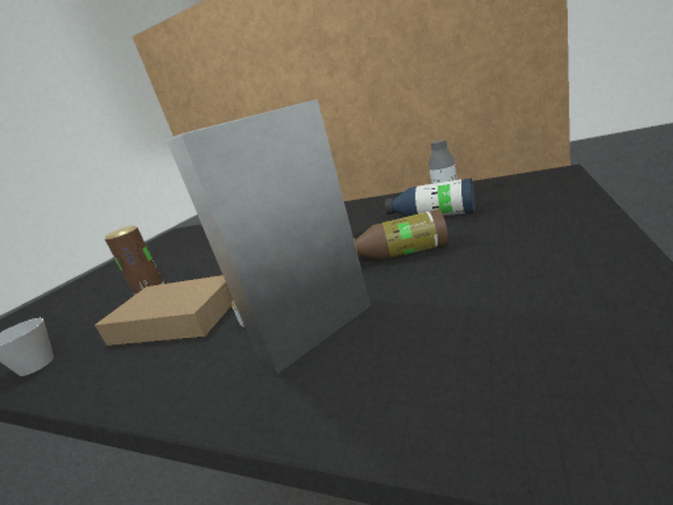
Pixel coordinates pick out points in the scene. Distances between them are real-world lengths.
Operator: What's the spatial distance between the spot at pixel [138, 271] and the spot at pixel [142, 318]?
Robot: 15.7 centimeters
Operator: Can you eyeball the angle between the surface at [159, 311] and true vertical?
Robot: 89°
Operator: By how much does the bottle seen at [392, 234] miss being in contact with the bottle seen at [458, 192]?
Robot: 7.5 centimeters
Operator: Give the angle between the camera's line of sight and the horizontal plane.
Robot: 21°
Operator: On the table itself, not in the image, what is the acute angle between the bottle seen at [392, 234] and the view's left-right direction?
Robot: 0°
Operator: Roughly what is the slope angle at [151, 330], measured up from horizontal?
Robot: 90°
